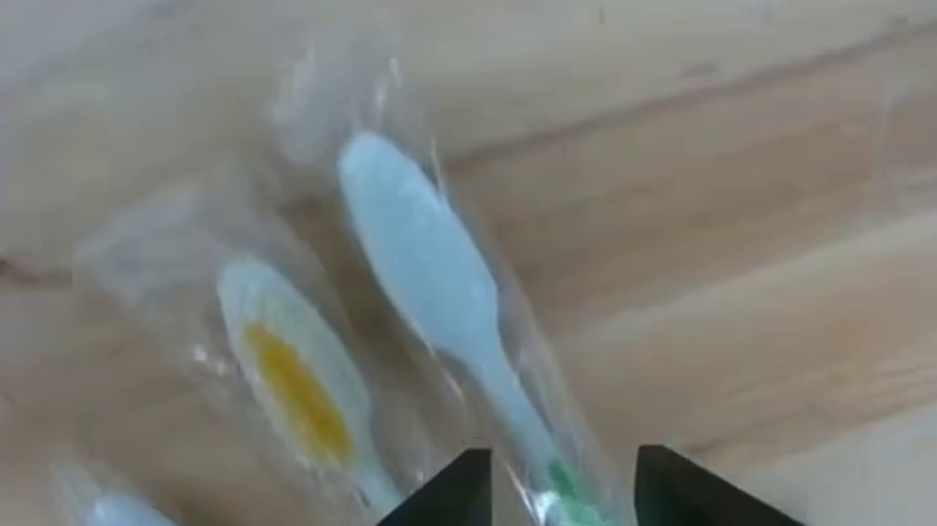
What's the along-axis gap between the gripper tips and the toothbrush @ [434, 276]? 0.005 meters in the pointing direction.
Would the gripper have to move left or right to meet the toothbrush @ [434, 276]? left
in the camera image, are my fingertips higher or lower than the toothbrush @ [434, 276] In the camera image, the fingertips appear lower than the toothbrush @ [434, 276].
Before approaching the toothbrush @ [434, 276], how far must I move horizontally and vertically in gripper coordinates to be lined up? You'd move 0.022 meters left and 0.031 meters up.
